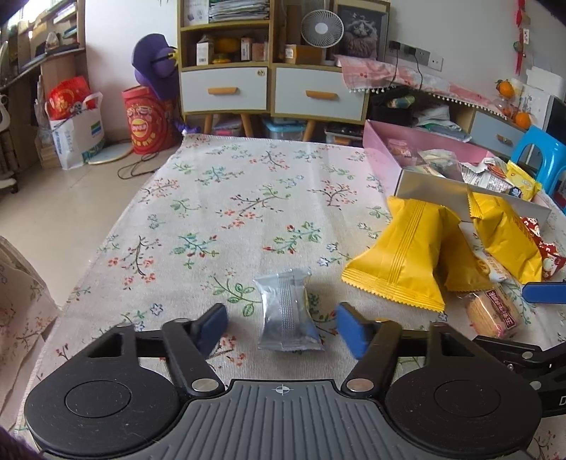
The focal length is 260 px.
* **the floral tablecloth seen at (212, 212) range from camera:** 24.3 cm
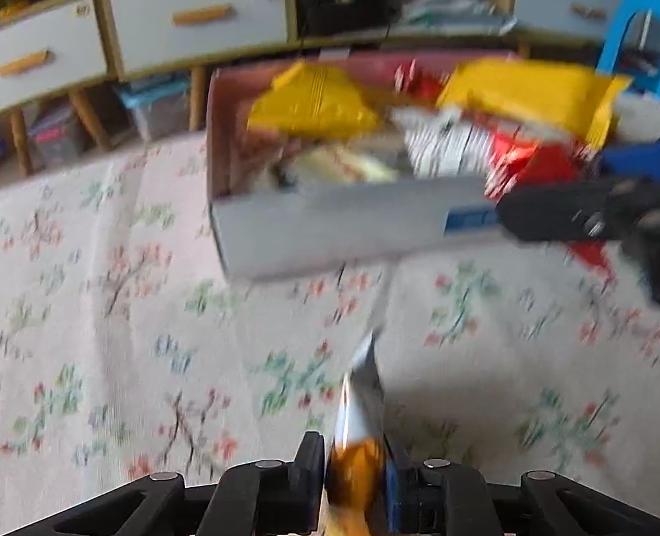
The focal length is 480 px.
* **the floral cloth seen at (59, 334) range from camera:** 21.6 cm
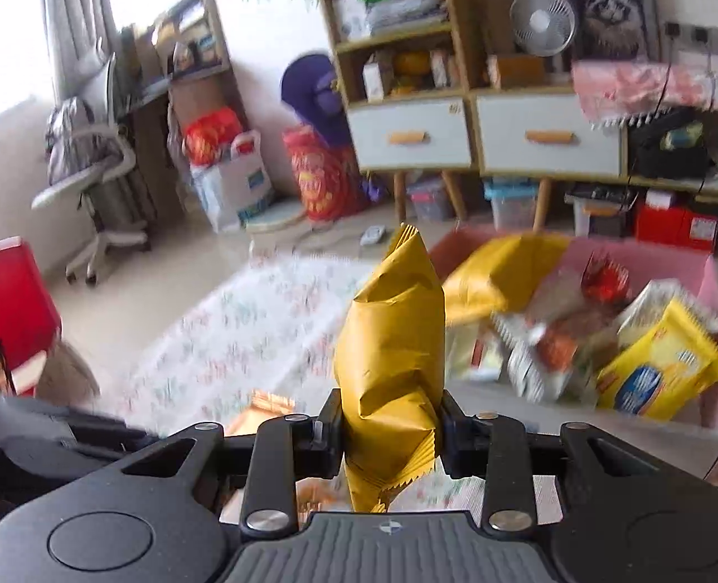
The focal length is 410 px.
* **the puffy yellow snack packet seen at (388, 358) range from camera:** 11.6 cm
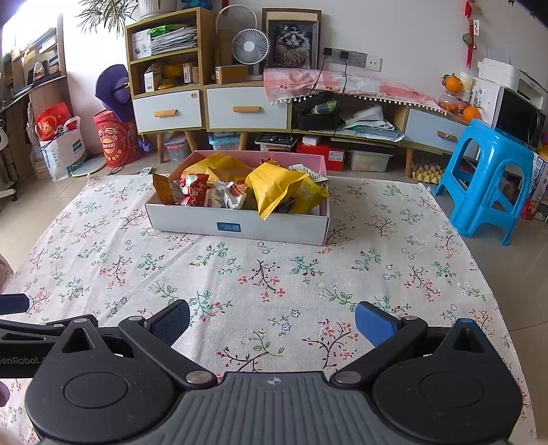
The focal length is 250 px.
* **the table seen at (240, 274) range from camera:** 28.9 cm
